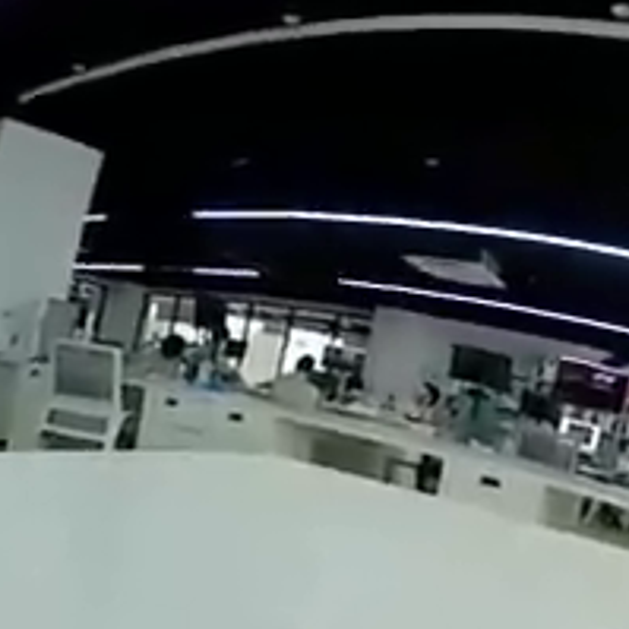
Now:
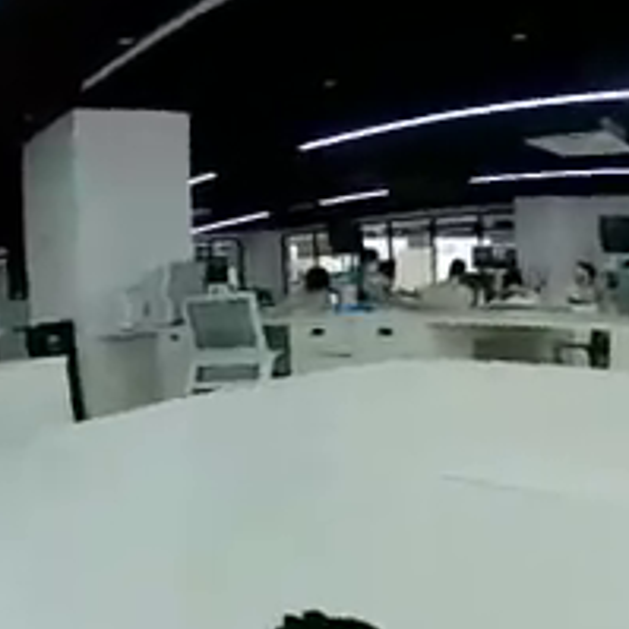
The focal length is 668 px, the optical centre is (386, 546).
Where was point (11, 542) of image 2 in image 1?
[25, 553]
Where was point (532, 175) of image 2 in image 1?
[399, 288]
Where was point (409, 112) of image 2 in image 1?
[306, 205]
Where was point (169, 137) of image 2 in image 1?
[79, 170]
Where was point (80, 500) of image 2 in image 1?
[63, 531]
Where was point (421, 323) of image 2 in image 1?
[269, 415]
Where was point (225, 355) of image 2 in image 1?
[81, 404]
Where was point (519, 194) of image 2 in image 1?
[382, 303]
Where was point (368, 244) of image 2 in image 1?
[226, 321]
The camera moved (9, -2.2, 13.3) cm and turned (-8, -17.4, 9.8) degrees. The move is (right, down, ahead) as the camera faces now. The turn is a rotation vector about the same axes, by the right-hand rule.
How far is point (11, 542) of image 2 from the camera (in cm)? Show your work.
In image 1: (25, 553)
Lens distortion: too large to triangulate
Depth ≈ 31.6 cm
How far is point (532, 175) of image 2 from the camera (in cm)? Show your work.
In image 1: (399, 288)
Lens distortion: too large to triangulate
Depth ≈ 484.8 cm
